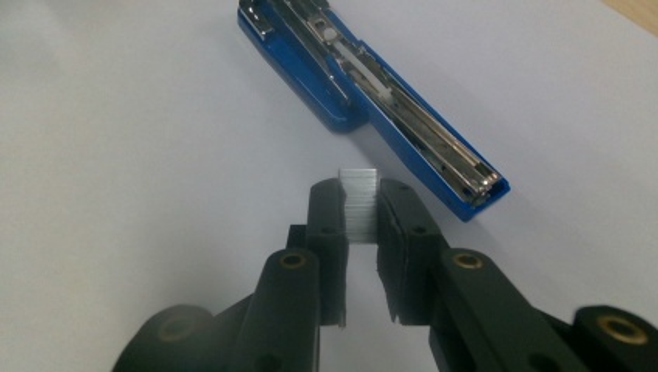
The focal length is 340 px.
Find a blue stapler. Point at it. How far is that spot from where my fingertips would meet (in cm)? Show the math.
Where the fingertips would meet: pixel (355, 205), depth ≈ 11.2 cm
Blue stapler: pixel (349, 87), depth ≈ 17.8 cm
Ahead = object depth − fingertip depth = 17.8 − 11.2 = 6.6 cm
Right of the fingertips ≈ 0.2 cm
Down from the fingertips ≈ -5.8 cm
Distance = √(ahead² + right² + down²) = √(6.6² + 0.2² + (-5.8)²) = 8.8 cm
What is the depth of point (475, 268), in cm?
6.5
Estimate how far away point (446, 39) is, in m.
0.230
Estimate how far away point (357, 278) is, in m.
0.163
